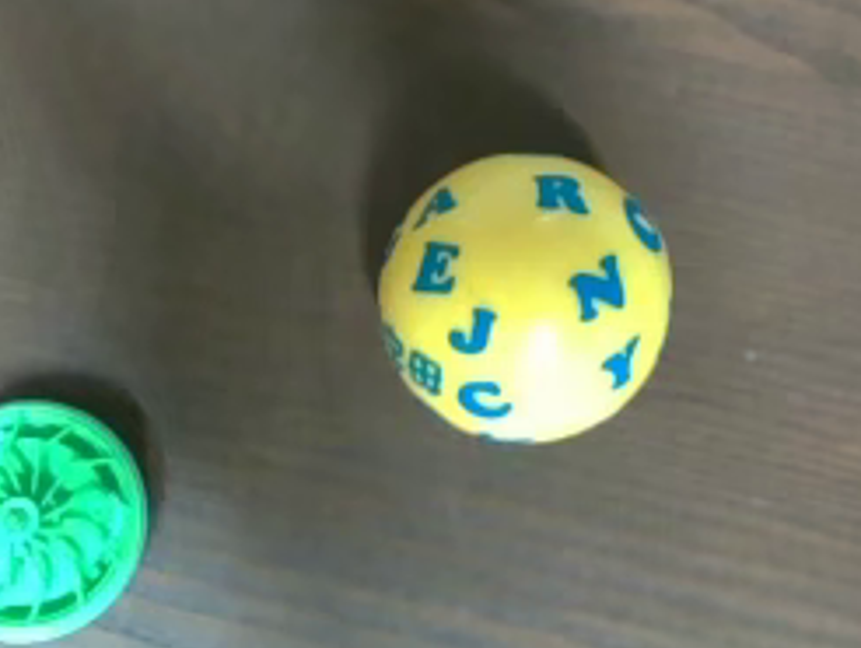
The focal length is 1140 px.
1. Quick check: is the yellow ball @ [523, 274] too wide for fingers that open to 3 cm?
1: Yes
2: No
1
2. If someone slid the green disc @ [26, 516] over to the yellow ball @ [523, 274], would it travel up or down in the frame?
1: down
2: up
2
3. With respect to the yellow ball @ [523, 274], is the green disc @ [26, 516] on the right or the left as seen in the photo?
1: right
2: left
2
